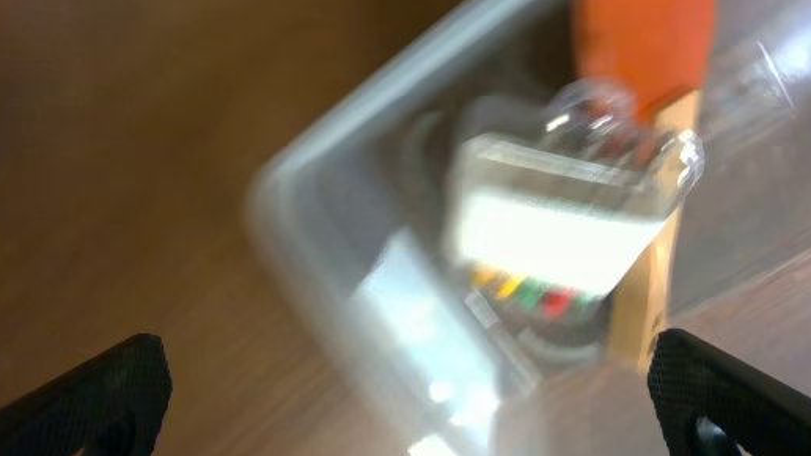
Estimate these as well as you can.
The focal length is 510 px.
the container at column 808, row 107 along-axis distance ahead of gripper: 13.3cm
the container horizontal offset from tool tip: Right: 16.6cm
